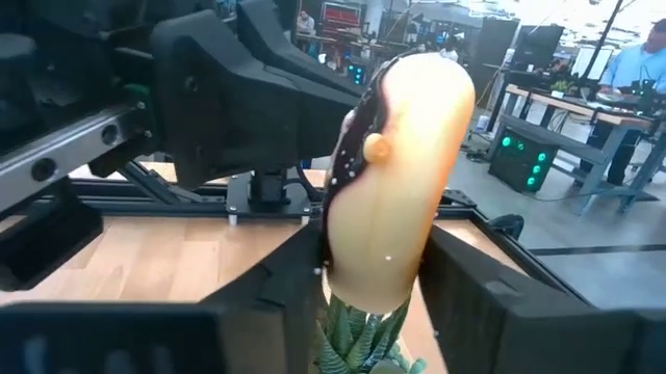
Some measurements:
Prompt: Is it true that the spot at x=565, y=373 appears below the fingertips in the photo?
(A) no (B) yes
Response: (B) yes

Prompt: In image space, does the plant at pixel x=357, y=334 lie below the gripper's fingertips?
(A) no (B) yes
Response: (B) yes

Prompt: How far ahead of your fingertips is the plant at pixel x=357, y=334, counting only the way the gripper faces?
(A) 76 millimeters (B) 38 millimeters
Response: (A) 76 millimeters

